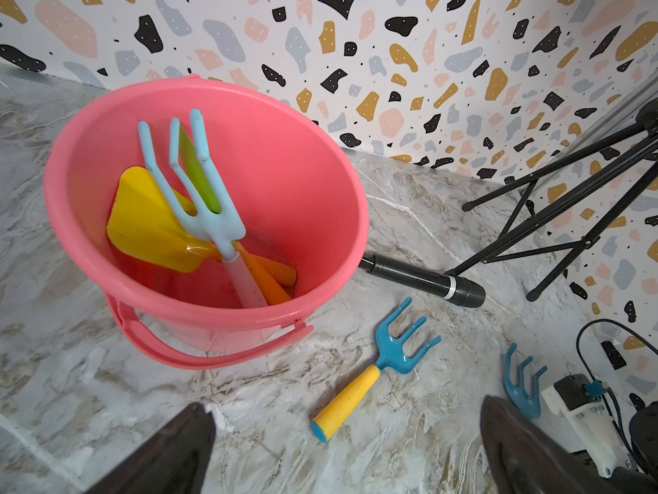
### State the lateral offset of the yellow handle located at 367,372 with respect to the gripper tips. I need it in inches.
Right 1.0 inches

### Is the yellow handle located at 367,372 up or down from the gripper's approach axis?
Down

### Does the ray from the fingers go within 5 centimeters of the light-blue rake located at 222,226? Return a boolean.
False

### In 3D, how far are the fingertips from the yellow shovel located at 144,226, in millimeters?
224 millimeters

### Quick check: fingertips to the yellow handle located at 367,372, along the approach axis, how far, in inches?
7.3 inches

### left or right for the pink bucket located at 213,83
Left

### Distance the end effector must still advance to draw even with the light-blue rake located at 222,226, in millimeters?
166 millimeters

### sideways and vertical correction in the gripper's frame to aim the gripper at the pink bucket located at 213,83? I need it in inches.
Left 4.5 inches / up 4.2 inches

